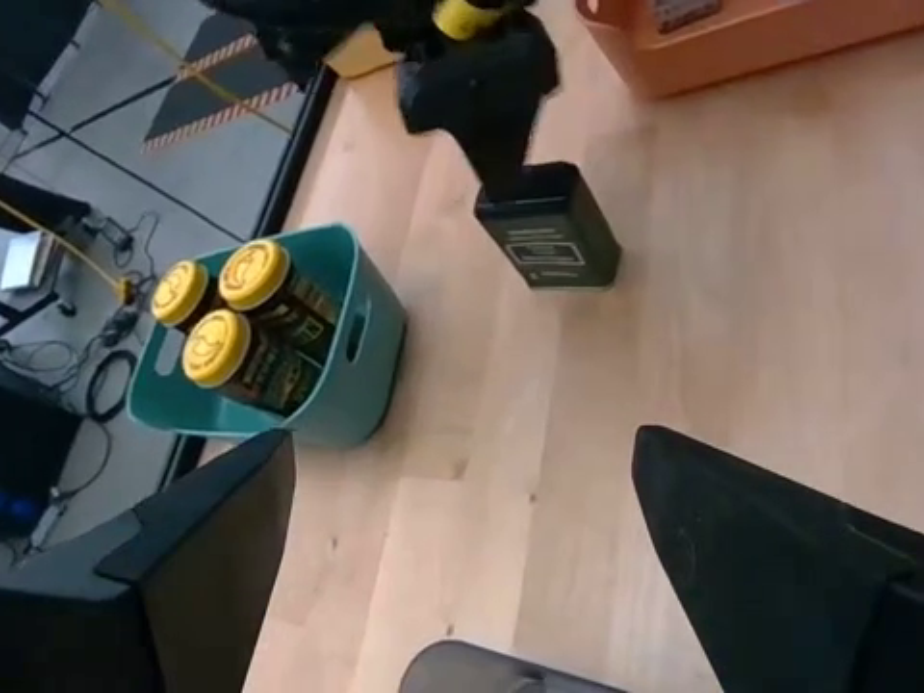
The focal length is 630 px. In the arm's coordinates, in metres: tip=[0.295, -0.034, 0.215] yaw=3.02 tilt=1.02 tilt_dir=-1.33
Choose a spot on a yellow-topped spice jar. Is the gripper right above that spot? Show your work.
Yellow-topped spice jar: pixel (185, 299)
Spot straight below the gripper: (680, 636)
Error right in the picture ≈ -0.259 m
Error up in the picture ≈ 0.223 m
Picture right, in the arm's axes = (cos(yaw), sin(yaw)) = (cos(3.02), sin(3.02)) = (-0.993, 0.121)
Picture up, in the arm's axes = (-sin(yaw), cos(yaw)) = (-0.121, -0.993)
Move = error right × picture right + error up × picture up = -0.259 × (-0.993, 0.121) + 0.223 × (-0.121, -0.993) = (0.230, -0.253) m
Goal = tip + move = (0.295, -0.034) + (0.230, -0.253) = (0.525, -0.287) m
Distance to move = √(0.230² + (-0.253)²) = 0.342 m
Lined up (within 0.02 m)? 0.342 ≥ 0.02, so no
